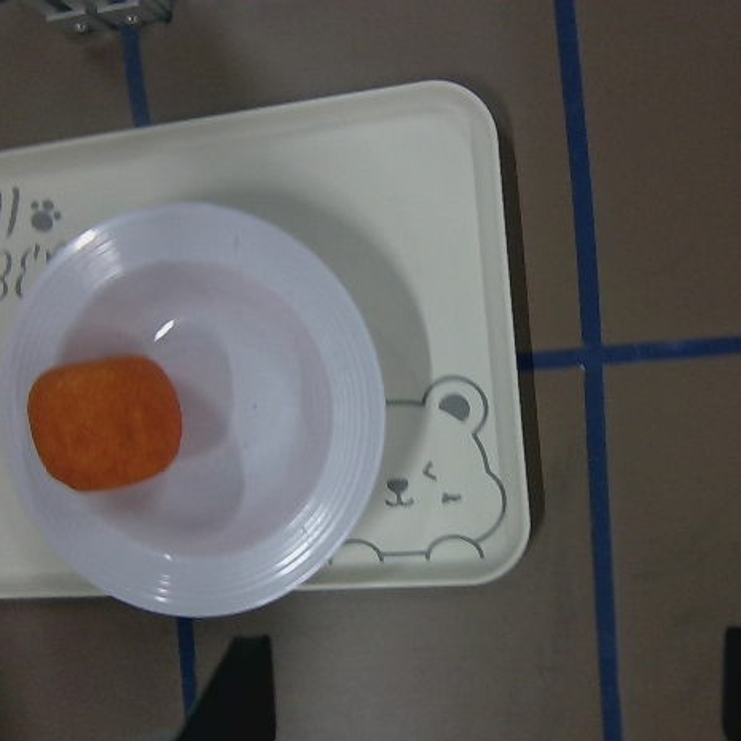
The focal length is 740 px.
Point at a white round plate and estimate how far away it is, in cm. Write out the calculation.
Pixel: (196, 287)
Opposite edges: (192, 204), (192, 615)
Size in the image = 615 − 204 = 411 px
Real size ≈ 22.5 cm
Depth = focal length × real size / size in the image = 740 × 22.5 / 411 = 40.5 cm
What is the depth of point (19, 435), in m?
0.45
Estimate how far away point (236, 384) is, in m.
0.43
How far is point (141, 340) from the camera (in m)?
0.43
